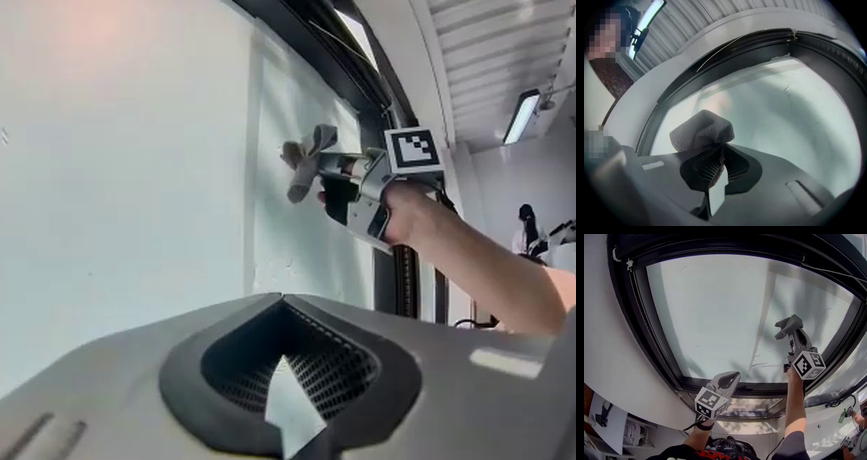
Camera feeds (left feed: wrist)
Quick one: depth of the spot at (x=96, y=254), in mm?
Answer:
approx. 126 mm
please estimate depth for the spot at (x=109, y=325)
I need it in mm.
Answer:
approx. 129 mm
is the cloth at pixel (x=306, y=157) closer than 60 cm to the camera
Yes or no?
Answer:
yes
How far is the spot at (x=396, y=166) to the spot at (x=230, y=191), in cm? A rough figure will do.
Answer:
approx. 19 cm
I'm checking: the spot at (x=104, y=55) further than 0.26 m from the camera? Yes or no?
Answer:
no
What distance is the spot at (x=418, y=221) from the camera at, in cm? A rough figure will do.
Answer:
approx. 22 cm
